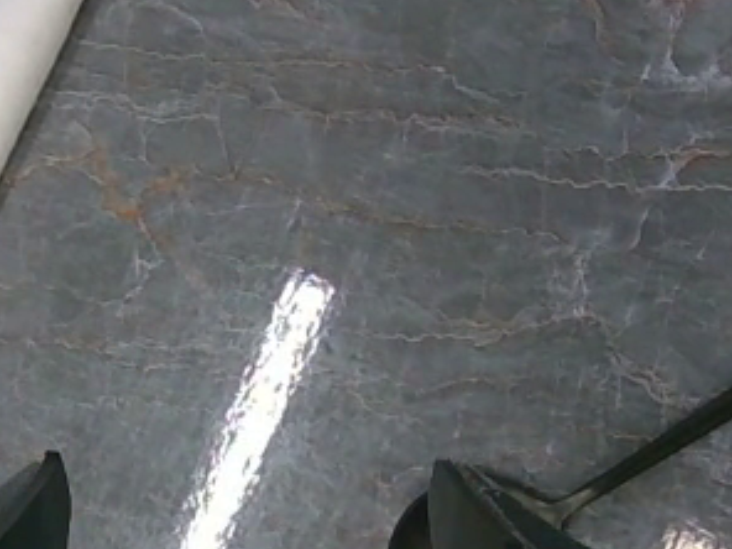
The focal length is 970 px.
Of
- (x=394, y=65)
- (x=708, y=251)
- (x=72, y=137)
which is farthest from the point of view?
(x=72, y=137)

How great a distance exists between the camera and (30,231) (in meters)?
0.340

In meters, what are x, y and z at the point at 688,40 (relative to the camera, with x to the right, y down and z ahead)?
(0.092, -0.066, 0.294)

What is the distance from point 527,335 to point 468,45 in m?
0.091

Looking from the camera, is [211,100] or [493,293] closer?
[493,293]

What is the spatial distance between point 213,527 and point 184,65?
0.515ft

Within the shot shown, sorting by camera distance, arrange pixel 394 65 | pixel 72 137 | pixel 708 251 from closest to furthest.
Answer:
pixel 708 251
pixel 394 65
pixel 72 137

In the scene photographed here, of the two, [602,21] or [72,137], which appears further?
[72,137]

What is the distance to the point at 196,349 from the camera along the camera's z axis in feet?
1.055

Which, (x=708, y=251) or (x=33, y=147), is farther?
(x=33, y=147)

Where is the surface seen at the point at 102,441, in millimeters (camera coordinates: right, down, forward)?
(-92, 58, 327)

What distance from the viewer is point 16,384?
1.104 ft

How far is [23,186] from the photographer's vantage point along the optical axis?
1.123ft

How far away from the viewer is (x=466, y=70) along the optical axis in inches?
12.14

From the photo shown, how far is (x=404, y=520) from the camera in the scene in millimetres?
282

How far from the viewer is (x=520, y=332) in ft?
0.976

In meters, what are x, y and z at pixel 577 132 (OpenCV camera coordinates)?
(0.062, -0.042, 0.299)

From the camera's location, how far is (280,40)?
32.3 cm

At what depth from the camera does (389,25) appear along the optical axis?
0.315 meters

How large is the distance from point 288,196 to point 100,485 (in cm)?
11.9

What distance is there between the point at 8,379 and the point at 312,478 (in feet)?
0.391

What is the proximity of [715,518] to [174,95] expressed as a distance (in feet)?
0.708

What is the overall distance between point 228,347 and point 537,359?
0.099 metres
